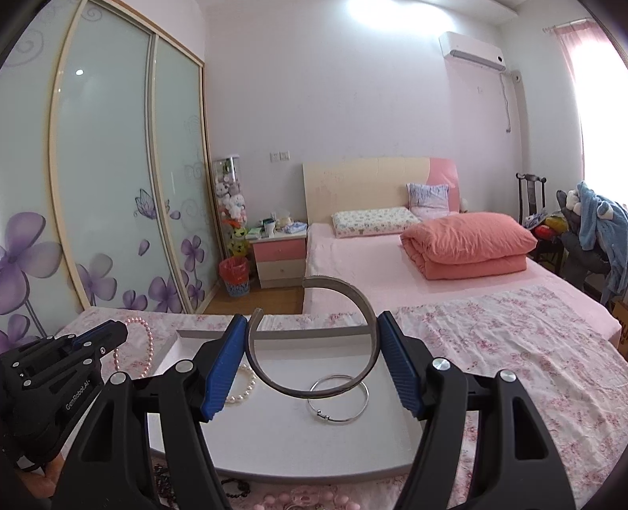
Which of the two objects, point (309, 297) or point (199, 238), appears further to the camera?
point (199, 238)

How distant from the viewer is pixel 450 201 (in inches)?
79.08

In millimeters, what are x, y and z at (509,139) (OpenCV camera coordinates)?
(2239, -1313, 1890)

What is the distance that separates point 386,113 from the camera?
6.254 ft

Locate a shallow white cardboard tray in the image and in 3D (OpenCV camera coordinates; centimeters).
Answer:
(274, 433), at (-4.1, 18.4, 20.1)

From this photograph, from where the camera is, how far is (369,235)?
5.705 feet

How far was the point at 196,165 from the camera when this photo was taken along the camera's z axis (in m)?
1.84

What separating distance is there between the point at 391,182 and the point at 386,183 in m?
0.04

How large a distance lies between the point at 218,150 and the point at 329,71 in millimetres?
1272

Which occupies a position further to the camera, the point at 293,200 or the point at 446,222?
the point at 293,200

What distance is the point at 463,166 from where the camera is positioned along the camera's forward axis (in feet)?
6.69

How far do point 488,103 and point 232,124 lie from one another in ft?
8.90

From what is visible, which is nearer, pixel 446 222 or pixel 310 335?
pixel 310 335

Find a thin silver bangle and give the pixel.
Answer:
[340, 399]

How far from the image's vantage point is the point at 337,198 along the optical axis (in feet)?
6.89

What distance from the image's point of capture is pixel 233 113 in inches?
75.15

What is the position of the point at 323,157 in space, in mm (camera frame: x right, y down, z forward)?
(87, -864, 2061)

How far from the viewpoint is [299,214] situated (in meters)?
2.23

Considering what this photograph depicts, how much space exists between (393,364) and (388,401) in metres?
0.19

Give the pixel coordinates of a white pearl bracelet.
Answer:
(242,389)

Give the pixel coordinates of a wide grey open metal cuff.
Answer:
(314, 338)
